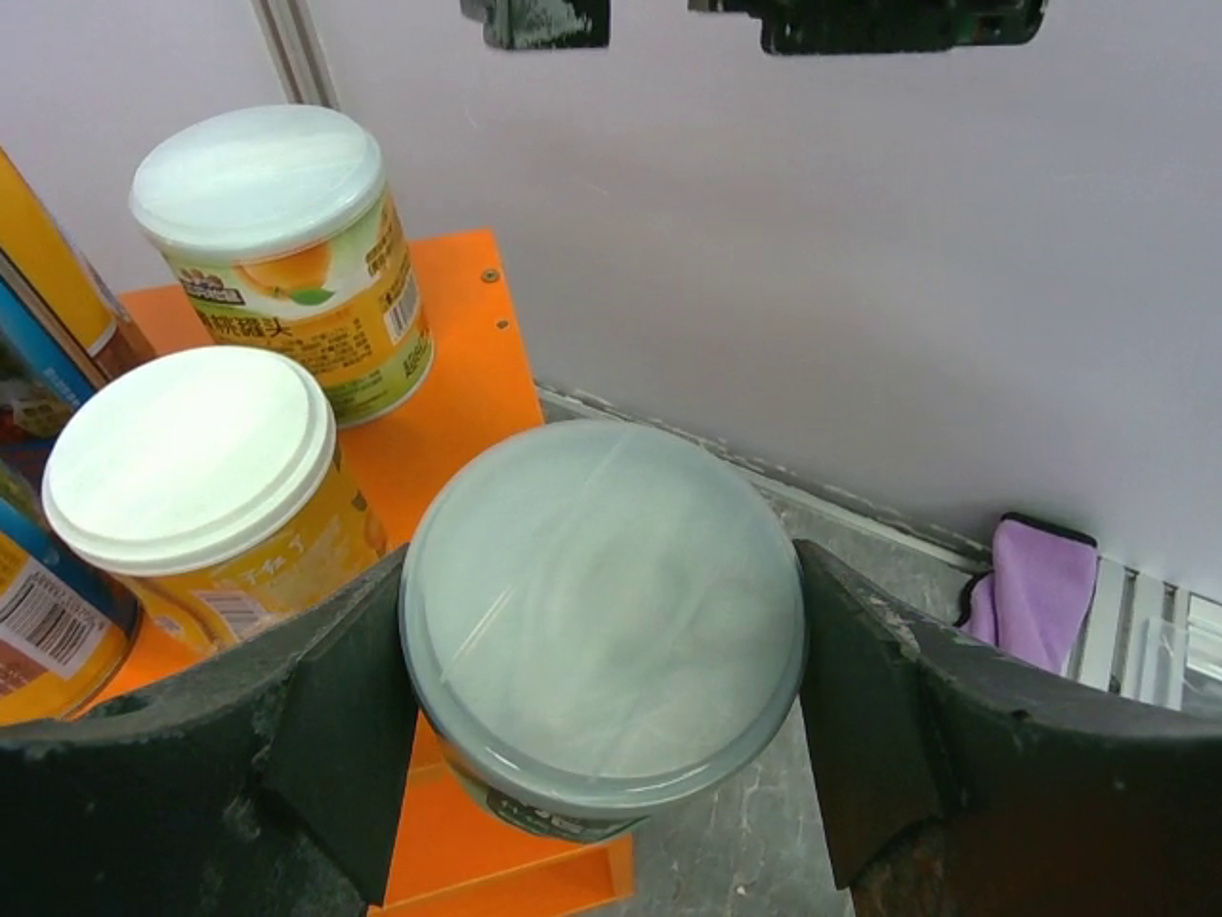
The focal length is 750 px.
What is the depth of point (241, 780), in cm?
7.2
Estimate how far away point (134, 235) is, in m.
0.55
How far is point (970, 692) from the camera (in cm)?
7.4
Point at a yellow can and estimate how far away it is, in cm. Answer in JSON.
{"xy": [264, 205], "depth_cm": 21.4}
